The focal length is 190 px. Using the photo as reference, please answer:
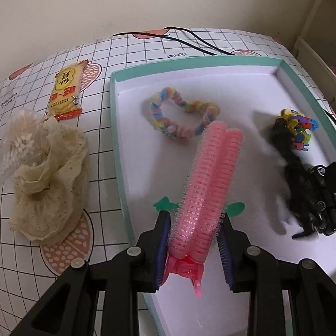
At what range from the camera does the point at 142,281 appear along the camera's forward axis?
66 mm

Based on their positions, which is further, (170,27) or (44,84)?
(170,27)

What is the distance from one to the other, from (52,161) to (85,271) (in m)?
0.097

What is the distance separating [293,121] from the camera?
5.46 inches

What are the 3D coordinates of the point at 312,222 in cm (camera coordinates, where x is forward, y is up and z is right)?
(12.0, -4.8, 12.2)

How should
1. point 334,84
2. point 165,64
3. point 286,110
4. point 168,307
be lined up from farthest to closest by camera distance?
point 334,84
point 165,64
point 286,110
point 168,307

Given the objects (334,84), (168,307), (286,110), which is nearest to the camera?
(168,307)

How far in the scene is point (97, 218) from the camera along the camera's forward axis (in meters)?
0.151

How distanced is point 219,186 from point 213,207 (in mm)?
12

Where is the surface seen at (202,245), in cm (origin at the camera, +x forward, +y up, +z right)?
(9.3, -4.2, 1.8)

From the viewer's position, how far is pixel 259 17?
28.0 centimetres

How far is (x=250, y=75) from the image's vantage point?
21.4cm

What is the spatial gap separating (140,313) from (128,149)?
146mm

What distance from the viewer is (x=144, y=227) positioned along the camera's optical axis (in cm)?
14.5

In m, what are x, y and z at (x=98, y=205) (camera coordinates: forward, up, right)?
(0.156, -0.033, -0.062)

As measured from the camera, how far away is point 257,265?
0.208 feet

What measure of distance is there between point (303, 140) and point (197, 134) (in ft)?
0.343

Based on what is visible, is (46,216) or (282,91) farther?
(282,91)

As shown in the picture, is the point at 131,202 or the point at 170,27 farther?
the point at 170,27

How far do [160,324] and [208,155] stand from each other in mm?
118

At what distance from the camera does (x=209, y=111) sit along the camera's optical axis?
0.485 ft

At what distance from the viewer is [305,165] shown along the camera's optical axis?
0.160 metres

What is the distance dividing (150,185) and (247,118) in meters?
0.124
